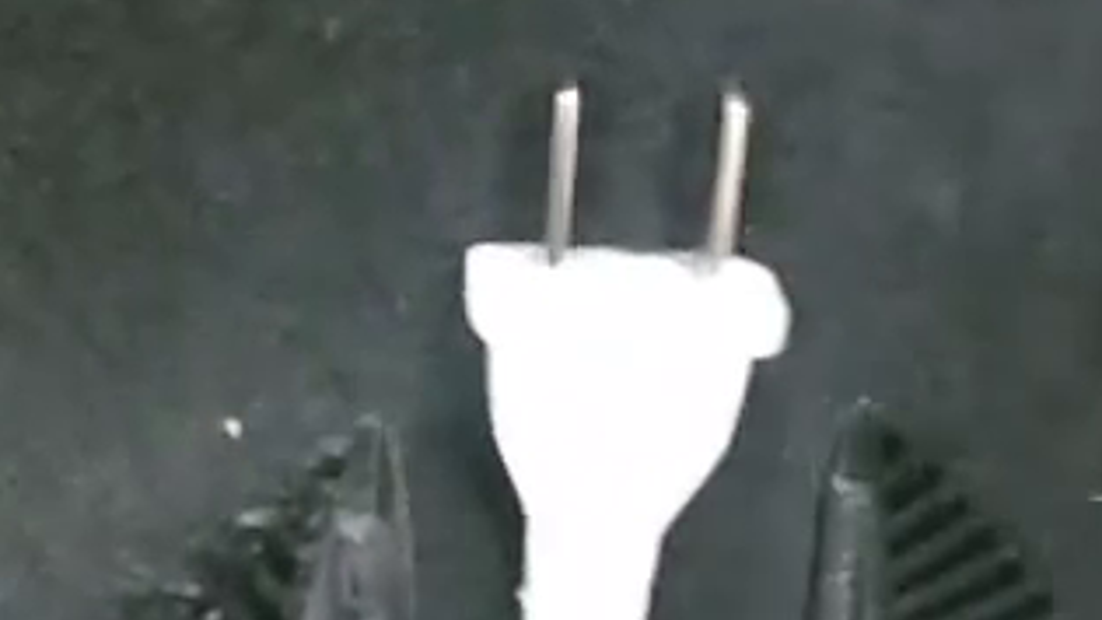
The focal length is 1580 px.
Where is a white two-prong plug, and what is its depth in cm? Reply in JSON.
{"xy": [620, 352], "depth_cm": 11.7}
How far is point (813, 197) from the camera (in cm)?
12.3
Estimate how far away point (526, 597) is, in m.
0.13
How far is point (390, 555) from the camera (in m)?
0.12
